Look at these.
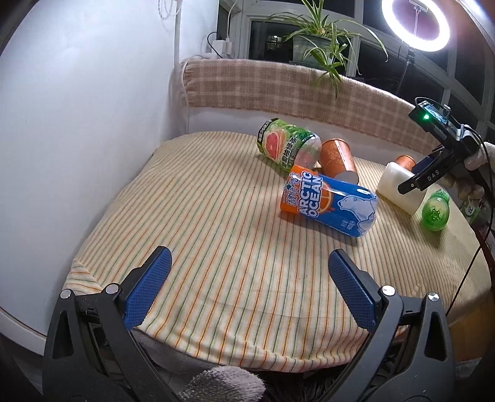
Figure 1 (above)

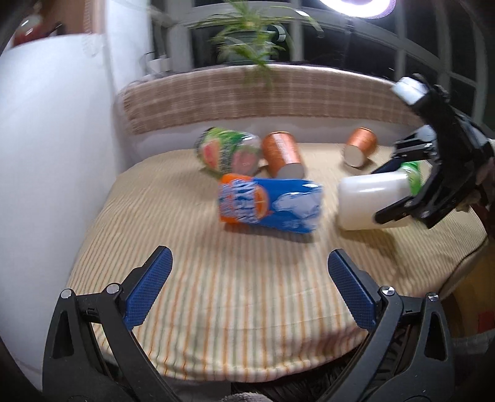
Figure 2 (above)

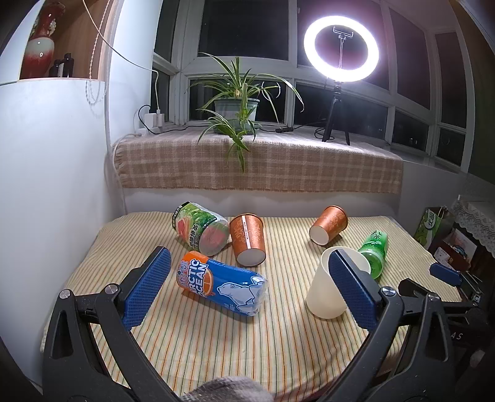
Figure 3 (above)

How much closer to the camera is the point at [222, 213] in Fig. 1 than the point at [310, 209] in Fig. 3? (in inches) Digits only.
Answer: 11.5
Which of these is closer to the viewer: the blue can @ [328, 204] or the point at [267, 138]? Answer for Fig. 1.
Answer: blue can @ [328, 204]
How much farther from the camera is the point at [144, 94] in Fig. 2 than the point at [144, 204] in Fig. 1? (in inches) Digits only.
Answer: 5.2
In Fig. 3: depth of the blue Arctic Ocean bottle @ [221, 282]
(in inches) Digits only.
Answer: 8.9
